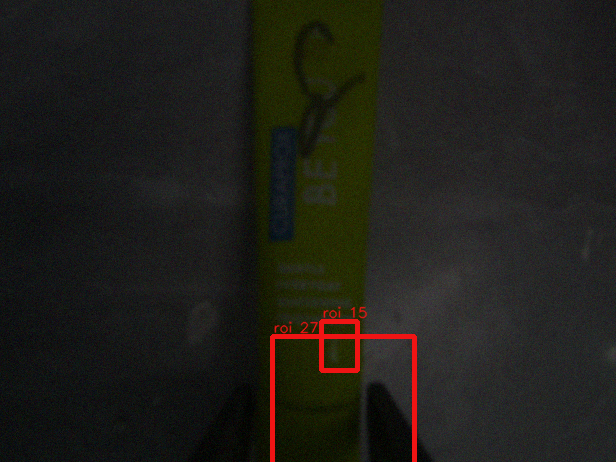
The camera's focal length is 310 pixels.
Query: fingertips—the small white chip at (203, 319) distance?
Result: I'd put it at 0.043 m.
